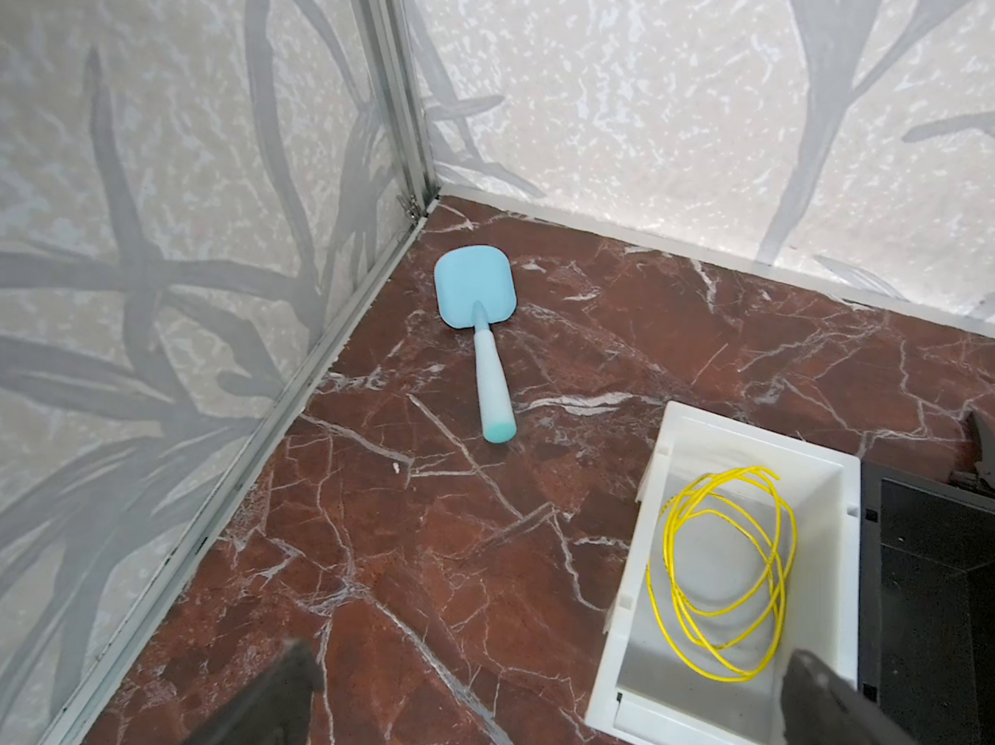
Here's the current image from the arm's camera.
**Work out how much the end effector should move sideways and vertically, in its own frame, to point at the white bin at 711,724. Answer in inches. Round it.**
4 in right; 7 in down.

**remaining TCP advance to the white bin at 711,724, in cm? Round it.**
11 cm.

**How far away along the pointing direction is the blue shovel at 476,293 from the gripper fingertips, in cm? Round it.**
39 cm.

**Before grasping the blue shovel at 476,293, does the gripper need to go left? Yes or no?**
Yes.

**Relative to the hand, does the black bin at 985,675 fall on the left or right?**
Right.

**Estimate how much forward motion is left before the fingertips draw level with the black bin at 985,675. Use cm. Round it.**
14 cm.

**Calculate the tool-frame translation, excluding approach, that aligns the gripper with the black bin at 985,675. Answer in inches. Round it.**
11 in right; 8 in down.

